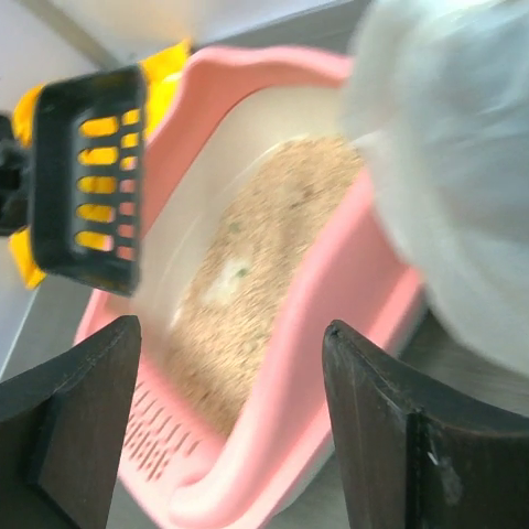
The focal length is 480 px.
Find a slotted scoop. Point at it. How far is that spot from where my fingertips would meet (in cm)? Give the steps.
Where the fingertips would meet: pixel (228, 328), depth ≈ 14.9 cm
Slotted scoop: pixel (89, 120), depth ≈ 25.9 cm
Forward = object depth - fingertip depth = 25.9 - 14.9 = 11.0 cm
Right of the fingertips ≈ -7.8 cm
Down from the fingertips ≈ -10.0 cm
Distance = √(forward² + right² + down²) = √(11.0² + (-7.8)² + (-10.0)²) = 16.8 cm
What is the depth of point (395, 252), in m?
0.28
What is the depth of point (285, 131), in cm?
49.0
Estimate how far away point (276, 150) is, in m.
0.50
